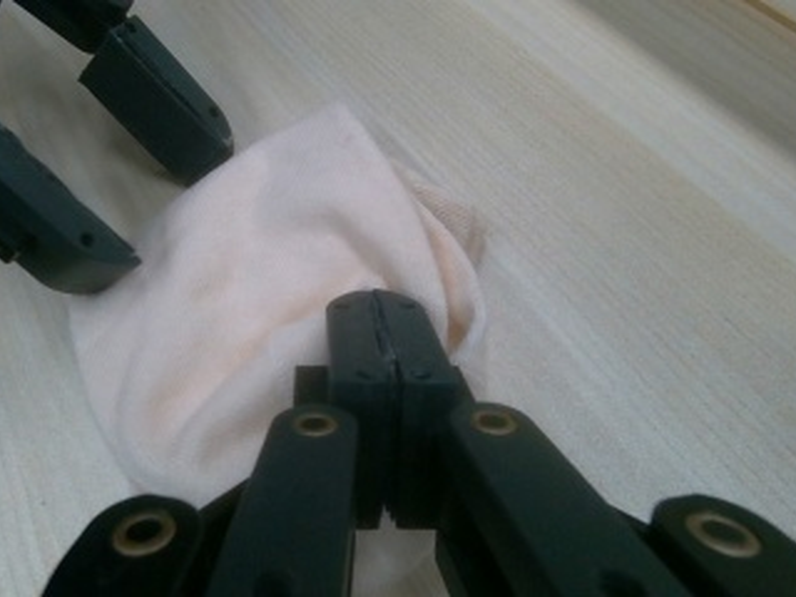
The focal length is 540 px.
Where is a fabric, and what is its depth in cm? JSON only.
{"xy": [307, 225], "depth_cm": 10.8}
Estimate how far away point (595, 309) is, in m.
0.12
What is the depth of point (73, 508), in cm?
12.6
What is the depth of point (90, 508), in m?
0.12
